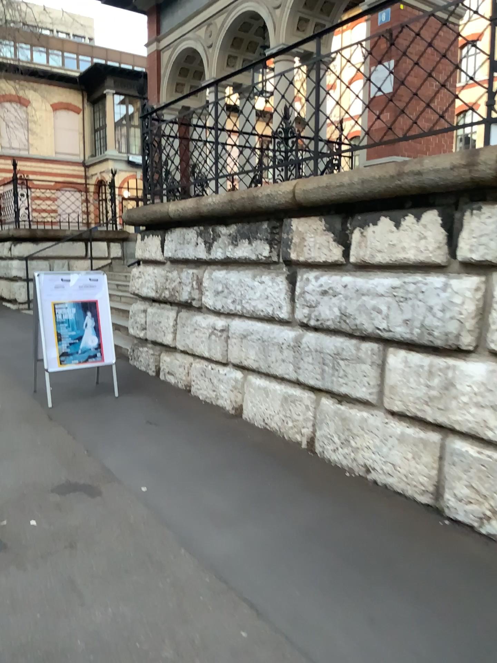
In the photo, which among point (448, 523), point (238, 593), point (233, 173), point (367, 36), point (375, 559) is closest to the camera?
point (238, 593)

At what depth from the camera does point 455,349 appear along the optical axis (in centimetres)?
294

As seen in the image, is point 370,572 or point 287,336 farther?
point 287,336

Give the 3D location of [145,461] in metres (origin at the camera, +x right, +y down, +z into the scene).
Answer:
(-0.69, 0.91, 3.67)

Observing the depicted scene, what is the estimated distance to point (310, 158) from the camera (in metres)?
3.94

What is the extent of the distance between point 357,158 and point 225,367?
83.6 inches

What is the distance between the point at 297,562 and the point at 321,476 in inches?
39.1

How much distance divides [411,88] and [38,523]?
3187 mm

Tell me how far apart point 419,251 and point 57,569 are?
8.09 feet

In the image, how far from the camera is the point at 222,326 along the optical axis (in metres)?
4.82

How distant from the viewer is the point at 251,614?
7.21 feet

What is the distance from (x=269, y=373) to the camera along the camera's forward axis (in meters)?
4.28

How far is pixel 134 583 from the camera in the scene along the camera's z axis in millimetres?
2389

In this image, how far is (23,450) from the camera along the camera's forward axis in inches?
150

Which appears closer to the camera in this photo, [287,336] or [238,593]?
[238,593]

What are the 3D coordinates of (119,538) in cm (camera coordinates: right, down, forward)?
(-64, 107, 274)

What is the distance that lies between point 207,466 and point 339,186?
1986 millimetres

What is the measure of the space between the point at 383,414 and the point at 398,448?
0.23m

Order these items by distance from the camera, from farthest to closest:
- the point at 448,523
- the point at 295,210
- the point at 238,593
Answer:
the point at 295,210 → the point at 448,523 → the point at 238,593

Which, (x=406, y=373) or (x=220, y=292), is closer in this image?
(x=406, y=373)

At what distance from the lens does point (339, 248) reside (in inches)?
145

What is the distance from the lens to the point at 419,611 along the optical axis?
2.21m

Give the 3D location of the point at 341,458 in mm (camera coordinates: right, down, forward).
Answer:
(626, 890, 3646)
